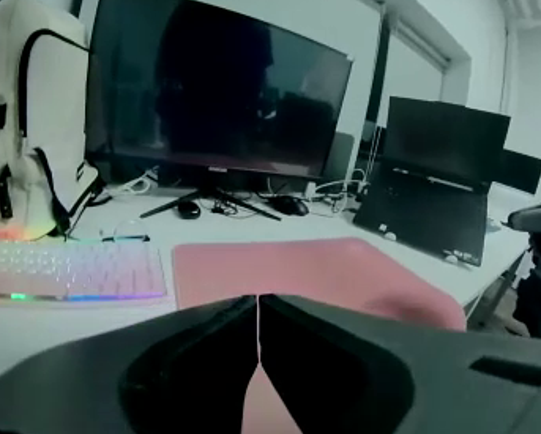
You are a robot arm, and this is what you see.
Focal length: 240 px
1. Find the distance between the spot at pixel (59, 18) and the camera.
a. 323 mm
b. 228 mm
b. 228 mm
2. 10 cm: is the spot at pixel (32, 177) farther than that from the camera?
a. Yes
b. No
a. Yes
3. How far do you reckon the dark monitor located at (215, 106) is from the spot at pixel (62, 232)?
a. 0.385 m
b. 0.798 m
a. 0.385 m
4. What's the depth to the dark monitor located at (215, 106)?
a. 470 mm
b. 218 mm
a. 470 mm
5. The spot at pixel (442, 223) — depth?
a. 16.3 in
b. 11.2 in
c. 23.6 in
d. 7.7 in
c. 23.6 in
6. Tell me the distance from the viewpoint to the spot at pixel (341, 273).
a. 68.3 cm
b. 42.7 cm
b. 42.7 cm
